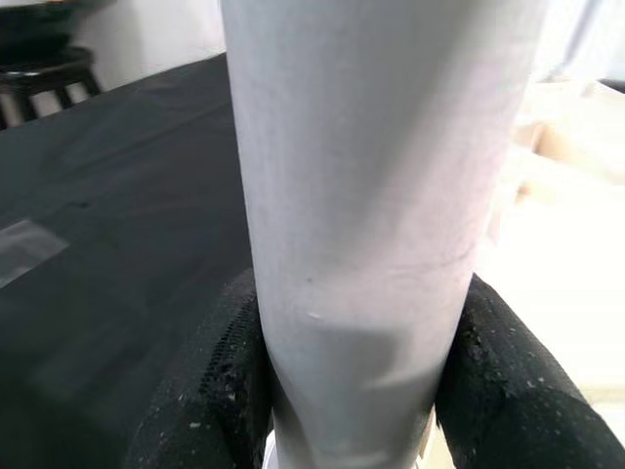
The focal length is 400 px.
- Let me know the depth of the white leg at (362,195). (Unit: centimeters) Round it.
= 5
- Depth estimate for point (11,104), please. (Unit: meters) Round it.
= 0.89
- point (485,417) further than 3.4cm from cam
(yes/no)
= Yes
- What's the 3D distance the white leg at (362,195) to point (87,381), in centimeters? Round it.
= 19
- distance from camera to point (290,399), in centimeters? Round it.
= 7
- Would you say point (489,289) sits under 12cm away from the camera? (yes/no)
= Yes
